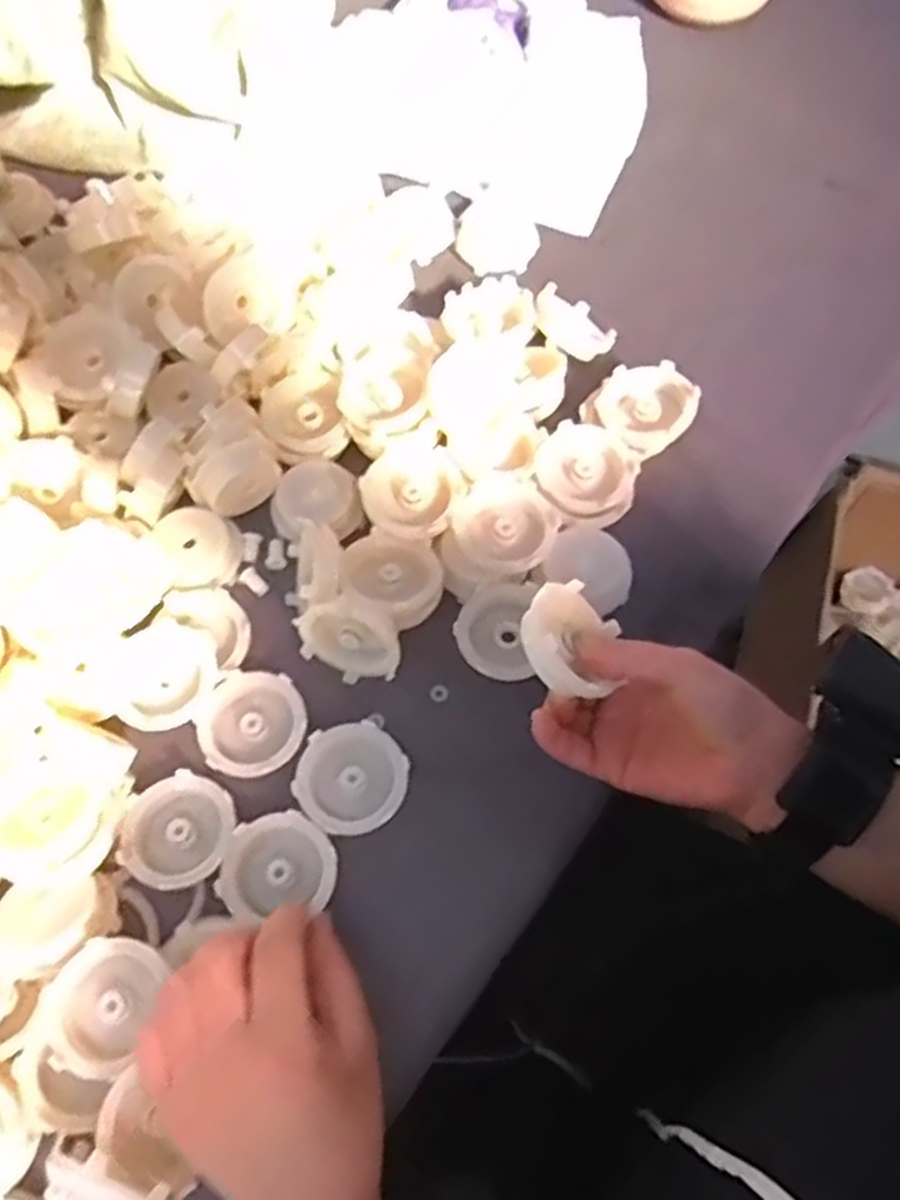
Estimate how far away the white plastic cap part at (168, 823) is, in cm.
42.0
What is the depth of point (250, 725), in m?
0.433
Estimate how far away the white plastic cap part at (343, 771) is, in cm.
43.3
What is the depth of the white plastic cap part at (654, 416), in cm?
50.0
